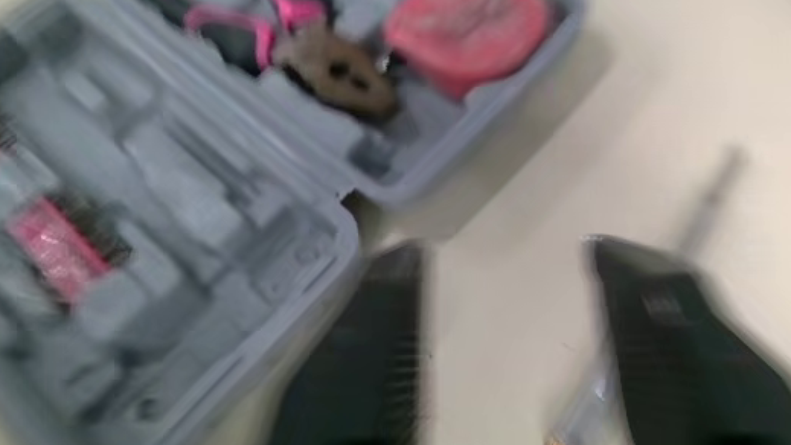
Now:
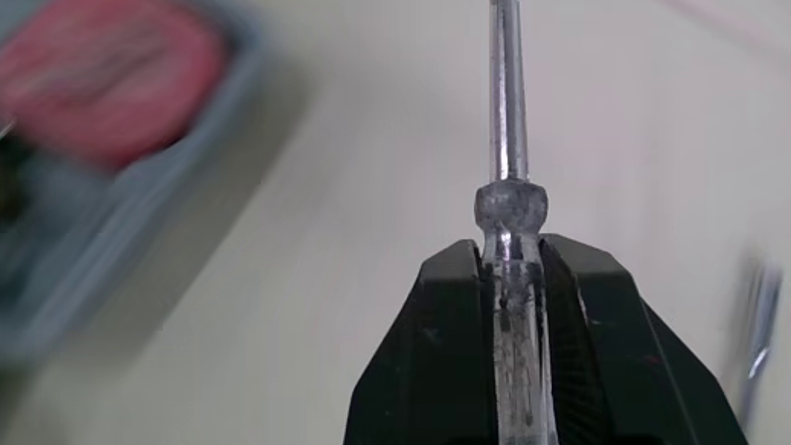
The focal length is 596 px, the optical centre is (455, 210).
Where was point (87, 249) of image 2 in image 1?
[440, 141]
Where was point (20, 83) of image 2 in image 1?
[410, 26]
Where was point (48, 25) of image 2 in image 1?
out of view
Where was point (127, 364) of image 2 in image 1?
[453, 233]
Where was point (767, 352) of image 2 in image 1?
out of view
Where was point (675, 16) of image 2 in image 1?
out of view
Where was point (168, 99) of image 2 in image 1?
[511, 42]
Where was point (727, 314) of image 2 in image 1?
out of view
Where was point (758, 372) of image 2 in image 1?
out of view
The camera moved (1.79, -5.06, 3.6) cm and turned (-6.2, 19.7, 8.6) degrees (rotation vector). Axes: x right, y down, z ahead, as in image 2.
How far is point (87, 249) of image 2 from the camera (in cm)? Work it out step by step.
Match in image 1: (440, 141)
Lens distortion: small
Without the rotation = (440, 141) rotated by (6.2, -19.7, -8.6) degrees = (206, 86)
Disparity in y = 86 - 249 = -163 px
Pixels from centre = 86 - 210 = -124 px
Depth = (focal length * move down - pixels from centre * move ahead) / disparity = (596 * (-5.06) - (-124) * 3.6) / (-163) = (-3015.76 - (-446.4)) / (-163) = -2569.36 / (-163) = 15.8 cm
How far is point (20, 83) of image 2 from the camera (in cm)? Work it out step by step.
Match in image 1: (410, 26)
Lens distortion: small
Without the rotation = (410, 26) rotated by (6.2, -19.7, -8.6) degrees = (145, -44)
Disparity in y = -44 - 83 = -127 px
Pixels from centre = -44 - 210 = -254 px
Depth = (focal length * move down - pixels from centre * move ahead) / disparity = (596 * (-5.06) - (-254) * 3.6) / (-127) = (-3015.76 - (-914.4)) / (-127) = -2101.36 / (-127) = 16.5 cm
